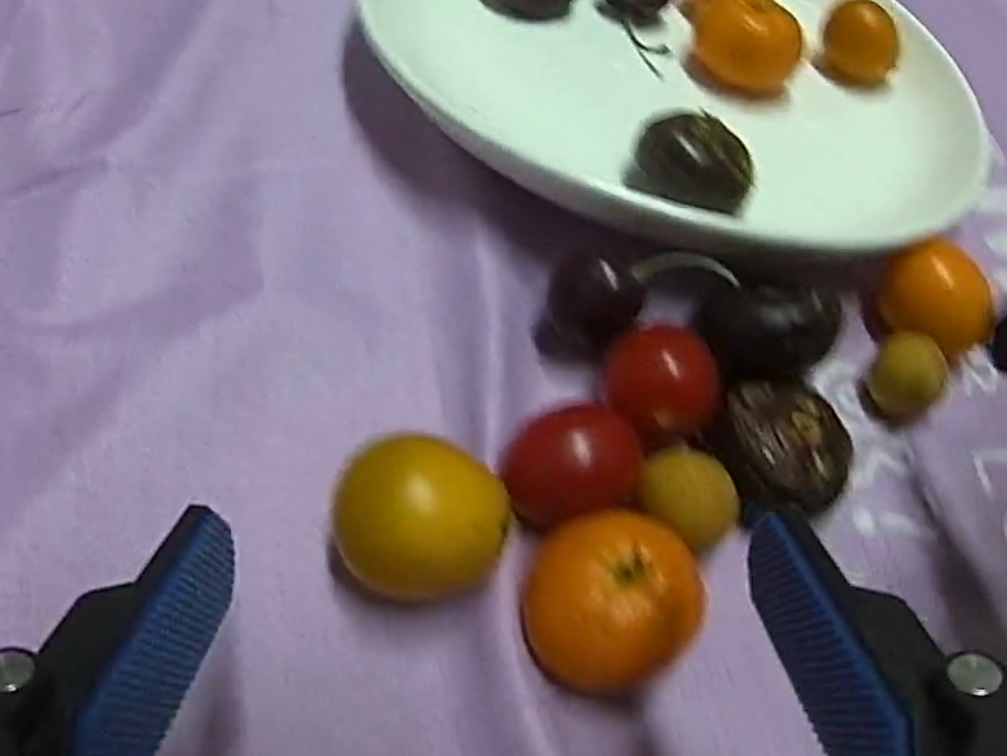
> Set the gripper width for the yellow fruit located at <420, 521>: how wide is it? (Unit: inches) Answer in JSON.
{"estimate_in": 1.4}
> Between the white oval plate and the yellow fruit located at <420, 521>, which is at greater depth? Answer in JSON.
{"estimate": "white oval plate"}
